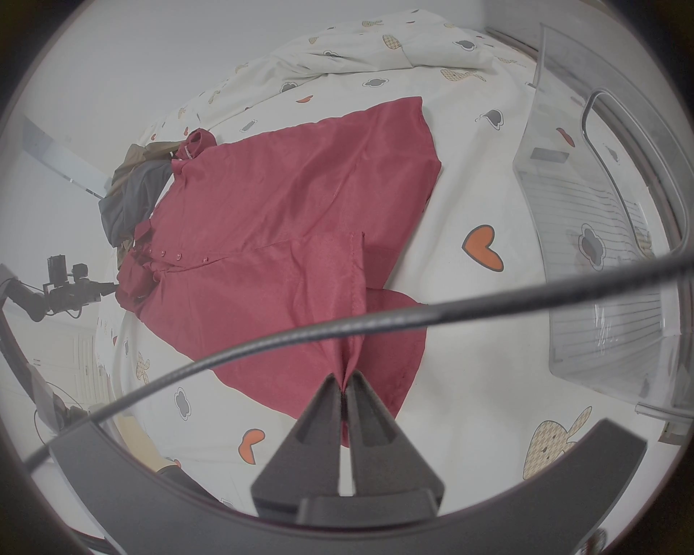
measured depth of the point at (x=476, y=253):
13.2 cm
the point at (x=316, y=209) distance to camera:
17.5 cm
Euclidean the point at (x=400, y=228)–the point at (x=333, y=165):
11.4 cm
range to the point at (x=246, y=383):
14.4 cm
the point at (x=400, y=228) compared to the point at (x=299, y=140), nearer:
The point at (x=400, y=228)
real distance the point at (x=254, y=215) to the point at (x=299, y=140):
12.6 cm
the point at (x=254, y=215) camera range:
20.0 cm
